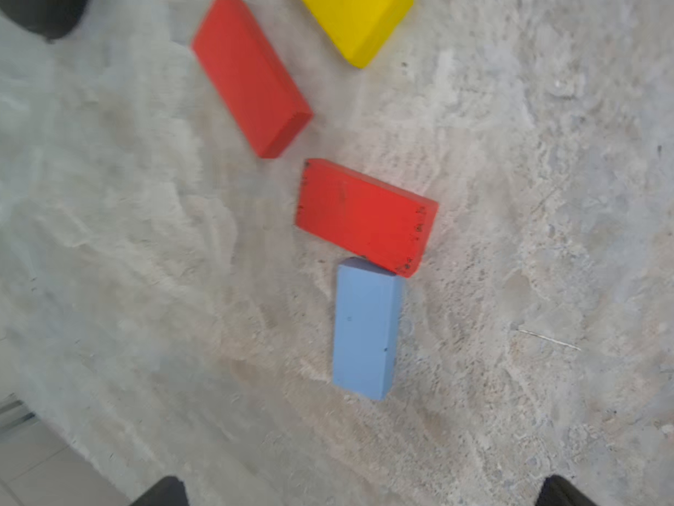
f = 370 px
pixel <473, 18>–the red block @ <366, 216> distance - 7.6 centimeters
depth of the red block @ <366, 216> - 15.3 centimeters
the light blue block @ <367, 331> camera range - 16.5 centimeters
